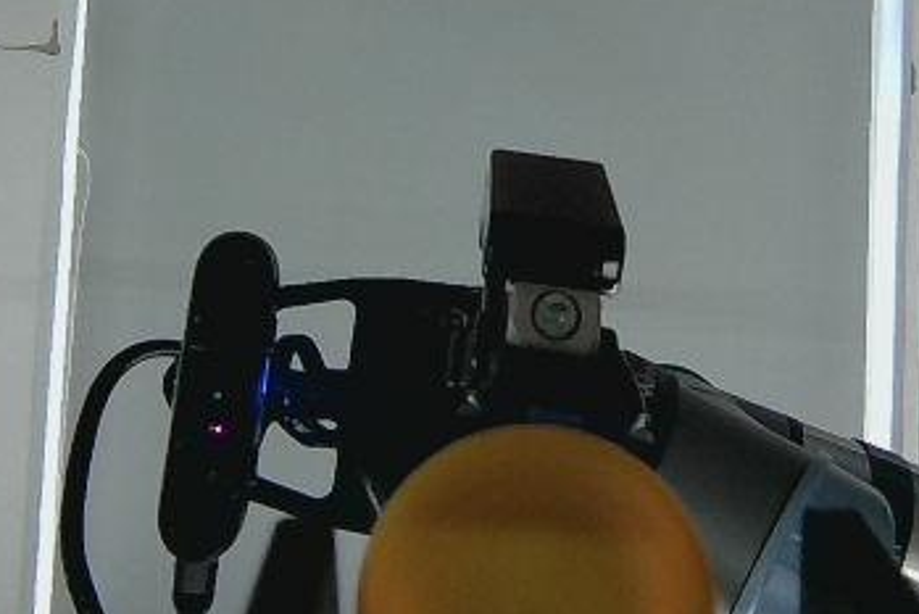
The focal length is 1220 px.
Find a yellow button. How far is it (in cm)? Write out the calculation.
Position in the image: (538, 604)
Endpoints: (359, 596), (712, 596)
Apparent size = 712 - 359 = 353 px
Actual size ≈ 5.3 cm
Depth = focal length · actual size / apparent size = 1220 · 5.3 / 353 = 18.3 cm
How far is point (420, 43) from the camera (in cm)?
245.5
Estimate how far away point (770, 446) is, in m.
0.440
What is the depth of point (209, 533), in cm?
35.1
